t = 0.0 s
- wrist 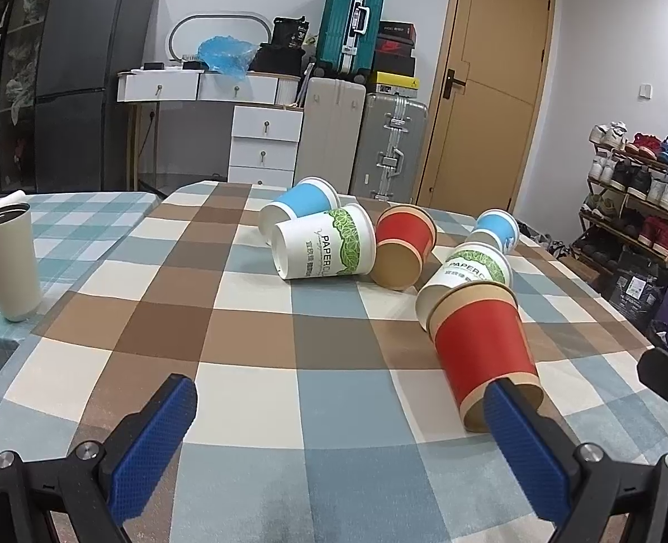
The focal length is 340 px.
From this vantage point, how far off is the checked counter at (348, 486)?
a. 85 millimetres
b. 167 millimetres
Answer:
b. 167 millimetres
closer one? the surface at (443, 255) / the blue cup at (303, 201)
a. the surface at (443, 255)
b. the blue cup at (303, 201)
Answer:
b. the blue cup at (303, 201)
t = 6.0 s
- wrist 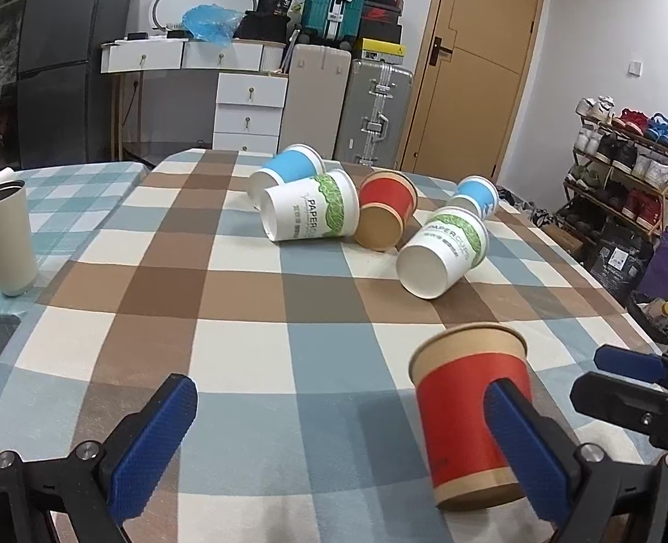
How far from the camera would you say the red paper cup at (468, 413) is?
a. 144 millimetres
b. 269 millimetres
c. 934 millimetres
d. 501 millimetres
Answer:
a. 144 millimetres
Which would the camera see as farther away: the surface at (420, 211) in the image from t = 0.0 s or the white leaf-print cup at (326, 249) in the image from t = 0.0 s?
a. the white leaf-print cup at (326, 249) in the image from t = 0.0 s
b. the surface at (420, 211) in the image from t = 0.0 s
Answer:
b. the surface at (420, 211) in the image from t = 0.0 s
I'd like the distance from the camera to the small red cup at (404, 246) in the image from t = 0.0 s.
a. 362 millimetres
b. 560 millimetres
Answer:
a. 362 millimetres
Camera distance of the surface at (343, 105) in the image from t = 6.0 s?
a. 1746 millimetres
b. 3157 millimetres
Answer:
a. 1746 millimetres
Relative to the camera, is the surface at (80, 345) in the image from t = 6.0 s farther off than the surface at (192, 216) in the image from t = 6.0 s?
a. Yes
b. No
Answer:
b. No
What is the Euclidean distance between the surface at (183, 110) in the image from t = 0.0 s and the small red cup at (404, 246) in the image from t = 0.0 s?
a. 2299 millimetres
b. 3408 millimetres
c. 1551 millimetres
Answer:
a. 2299 millimetres
